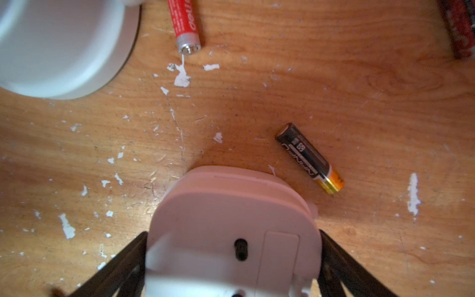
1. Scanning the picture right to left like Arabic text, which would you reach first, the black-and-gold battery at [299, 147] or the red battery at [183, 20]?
The black-and-gold battery
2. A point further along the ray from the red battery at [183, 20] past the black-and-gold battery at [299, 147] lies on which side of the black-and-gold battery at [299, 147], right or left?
Right
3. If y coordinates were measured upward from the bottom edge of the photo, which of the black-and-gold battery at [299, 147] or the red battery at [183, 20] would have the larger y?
The red battery
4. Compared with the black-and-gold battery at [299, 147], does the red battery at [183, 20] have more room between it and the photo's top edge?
No
